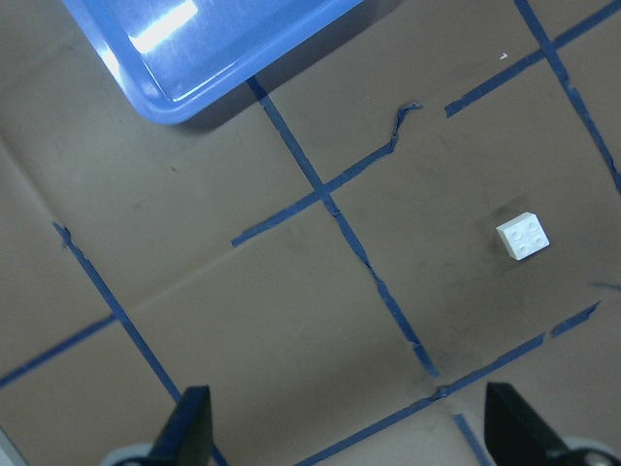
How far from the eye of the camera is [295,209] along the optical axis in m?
0.433

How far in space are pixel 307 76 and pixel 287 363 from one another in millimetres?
280

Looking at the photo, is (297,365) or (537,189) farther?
(297,365)

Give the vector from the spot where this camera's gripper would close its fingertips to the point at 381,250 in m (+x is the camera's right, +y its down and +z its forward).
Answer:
(0.055, -0.040, 0.275)

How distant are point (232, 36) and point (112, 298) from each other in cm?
28.0

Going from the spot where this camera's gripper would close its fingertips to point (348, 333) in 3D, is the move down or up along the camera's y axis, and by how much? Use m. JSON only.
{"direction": "down", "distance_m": 0.042}

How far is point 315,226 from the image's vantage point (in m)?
0.435

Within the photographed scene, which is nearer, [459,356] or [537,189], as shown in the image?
[537,189]

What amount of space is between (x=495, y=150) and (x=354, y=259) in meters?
0.165

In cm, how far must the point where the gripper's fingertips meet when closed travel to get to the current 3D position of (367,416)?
33.1

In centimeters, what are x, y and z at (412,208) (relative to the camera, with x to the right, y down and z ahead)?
(9.5, -2.4, 42.8)

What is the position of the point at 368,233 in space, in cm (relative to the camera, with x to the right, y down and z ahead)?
(5.4, 0.0, 43.4)

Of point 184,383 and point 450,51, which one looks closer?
point 450,51

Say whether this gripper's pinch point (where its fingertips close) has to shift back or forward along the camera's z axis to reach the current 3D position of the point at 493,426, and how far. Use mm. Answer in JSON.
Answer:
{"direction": "back", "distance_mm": 21}

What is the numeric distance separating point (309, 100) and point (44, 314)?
342mm

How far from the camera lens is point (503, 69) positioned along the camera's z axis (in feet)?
1.332

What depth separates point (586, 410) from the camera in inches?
17.76

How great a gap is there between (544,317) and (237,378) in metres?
0.311

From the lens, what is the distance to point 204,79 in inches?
16.49

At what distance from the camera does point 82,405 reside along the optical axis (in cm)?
47.2

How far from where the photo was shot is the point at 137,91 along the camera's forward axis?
1.287ft

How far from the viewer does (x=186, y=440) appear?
11.7 centimetres

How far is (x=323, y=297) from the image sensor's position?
1.460ft

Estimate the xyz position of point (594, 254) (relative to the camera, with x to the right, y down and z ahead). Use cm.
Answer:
(26.8, 2.1, 42.8)

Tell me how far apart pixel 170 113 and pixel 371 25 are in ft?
0.639
